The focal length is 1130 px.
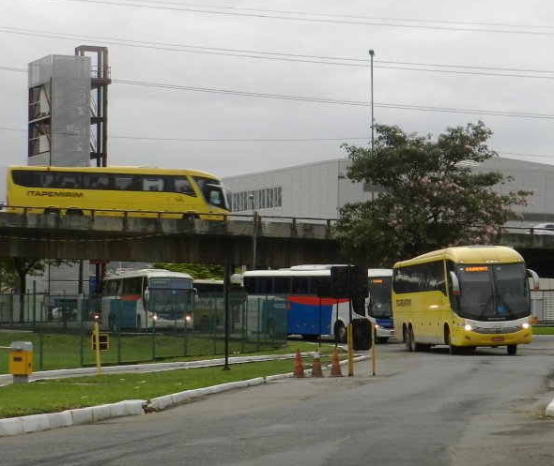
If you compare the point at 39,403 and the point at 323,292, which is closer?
the point at 39,403

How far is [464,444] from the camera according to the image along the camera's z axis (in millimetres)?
11951

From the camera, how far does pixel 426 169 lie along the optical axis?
5689cm

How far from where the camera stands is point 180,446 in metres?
12.2

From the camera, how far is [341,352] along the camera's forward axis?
39648 millimetres

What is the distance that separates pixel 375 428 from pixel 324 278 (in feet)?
118

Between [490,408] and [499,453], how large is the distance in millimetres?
5997

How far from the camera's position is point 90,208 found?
60725 millimetres

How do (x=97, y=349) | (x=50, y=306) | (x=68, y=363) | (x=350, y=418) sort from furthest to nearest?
1. (x=50, y=306)
2. (x=68, y=363)
3. (x=97, y=349)
4. (x=350, y=418)

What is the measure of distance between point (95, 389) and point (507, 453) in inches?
492

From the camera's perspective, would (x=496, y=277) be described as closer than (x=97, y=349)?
No

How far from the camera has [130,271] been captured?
211 ft

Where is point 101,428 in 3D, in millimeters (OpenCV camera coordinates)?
(-2365, 2638, 15294)

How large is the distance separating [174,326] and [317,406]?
21418mm

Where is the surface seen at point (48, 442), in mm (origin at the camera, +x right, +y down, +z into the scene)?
(-2704, 2477, 13398)

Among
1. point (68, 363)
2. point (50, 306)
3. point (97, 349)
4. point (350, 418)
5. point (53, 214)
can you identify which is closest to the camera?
point (350, 418)

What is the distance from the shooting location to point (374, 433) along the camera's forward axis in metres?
13.2

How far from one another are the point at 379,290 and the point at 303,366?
19.0 m

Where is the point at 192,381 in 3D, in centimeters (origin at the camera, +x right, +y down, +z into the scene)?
(-180, 318, 2424)

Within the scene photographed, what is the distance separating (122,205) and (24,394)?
40.3 m

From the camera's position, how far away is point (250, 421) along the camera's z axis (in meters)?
15.3

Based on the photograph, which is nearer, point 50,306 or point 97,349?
point 97,349

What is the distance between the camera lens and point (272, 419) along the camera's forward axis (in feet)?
50.8
